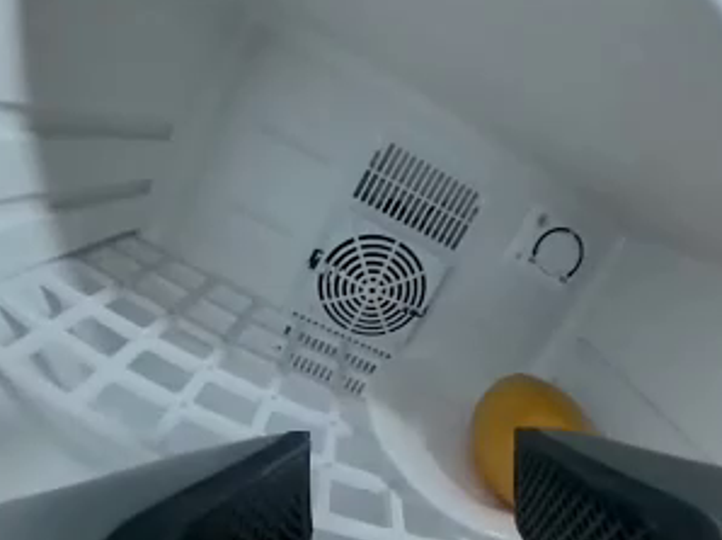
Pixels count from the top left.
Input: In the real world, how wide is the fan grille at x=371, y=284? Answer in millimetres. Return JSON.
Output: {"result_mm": 80}
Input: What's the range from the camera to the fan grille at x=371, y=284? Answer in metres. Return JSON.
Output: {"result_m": 0.26}
